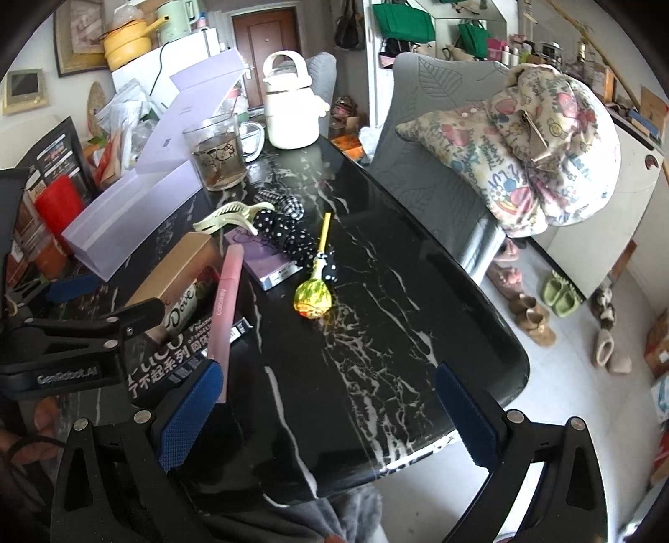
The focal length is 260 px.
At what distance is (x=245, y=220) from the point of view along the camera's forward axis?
0.23 metres

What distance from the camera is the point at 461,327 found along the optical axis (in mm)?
178

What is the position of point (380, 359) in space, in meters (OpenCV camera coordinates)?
(0.035, 0.051, 0.170)

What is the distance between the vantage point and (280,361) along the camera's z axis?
17.5 centimetres

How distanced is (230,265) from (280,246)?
0.05m

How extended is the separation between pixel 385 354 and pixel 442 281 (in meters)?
0.09

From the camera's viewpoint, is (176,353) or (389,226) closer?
(176,353)

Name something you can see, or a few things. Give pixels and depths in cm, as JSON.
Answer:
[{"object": "cream hair clip", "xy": [226, 216], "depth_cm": 26.1}, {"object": "green-wrapped lollipop", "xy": [314, 294], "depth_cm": 18.0}, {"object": "grey chair", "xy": [435, 167], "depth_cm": 40.5}, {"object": "pink tube", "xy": [228, 301], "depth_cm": 17.4}, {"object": "polka-dot fabric scrunchie", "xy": [288, 238], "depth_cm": 20.9}, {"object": "open lilac gift box", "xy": [133, 212], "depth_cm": 26.7}]

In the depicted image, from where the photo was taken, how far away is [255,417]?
149 millimetres

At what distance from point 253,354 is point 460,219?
0.36 m

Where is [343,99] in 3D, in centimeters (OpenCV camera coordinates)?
(14.6, -184.7, 206.8)

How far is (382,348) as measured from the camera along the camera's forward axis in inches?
6.89

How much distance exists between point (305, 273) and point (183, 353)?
0.402 feet

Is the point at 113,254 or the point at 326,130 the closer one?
the point at 113,254

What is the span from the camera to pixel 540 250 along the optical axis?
1167 mm

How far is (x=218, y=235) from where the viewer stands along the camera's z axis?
280 millimetres

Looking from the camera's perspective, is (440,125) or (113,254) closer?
(113,254)

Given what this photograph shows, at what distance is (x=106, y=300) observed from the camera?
0.23 meters
